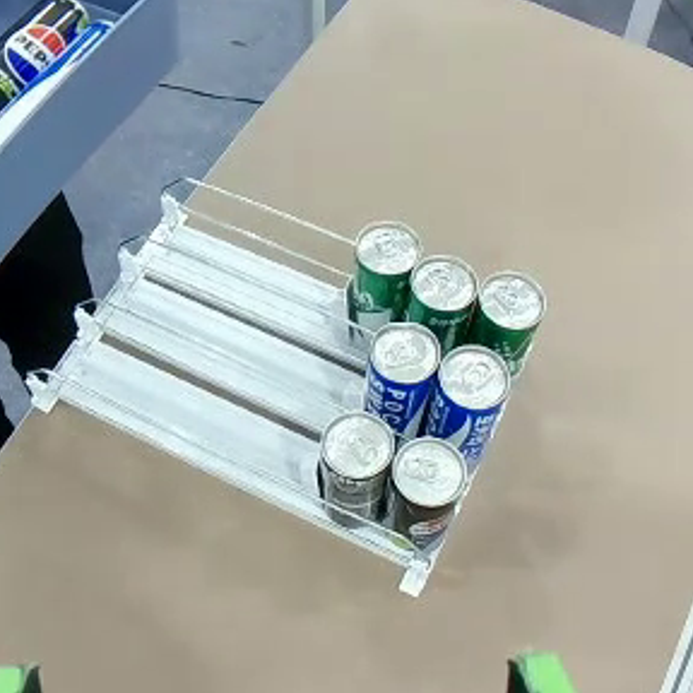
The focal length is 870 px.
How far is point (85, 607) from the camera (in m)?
0.683
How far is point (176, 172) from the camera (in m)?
2.075
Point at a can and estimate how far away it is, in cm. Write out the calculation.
Pixel: (405, 352)
Endpoints: (369, 370), (432, 387)
Size in the image = √((432 - 369)² + (387 - 370)²) = 65 px
True size ≈ 4.7 cm
Depth = focal length · true size / size in the image = 870 · 4.7 / 65 = 62.9 cm
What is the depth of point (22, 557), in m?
0.703
